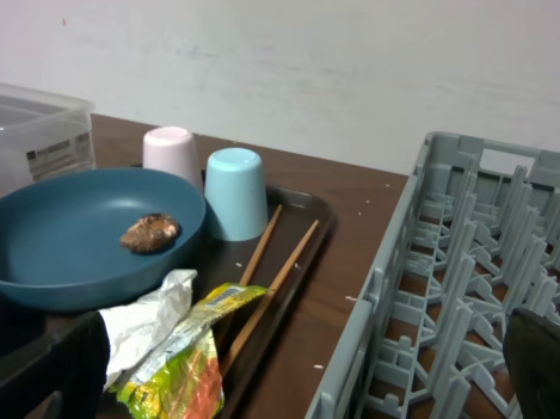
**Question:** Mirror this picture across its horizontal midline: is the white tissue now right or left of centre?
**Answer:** Left

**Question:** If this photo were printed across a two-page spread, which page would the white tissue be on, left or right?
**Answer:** Left

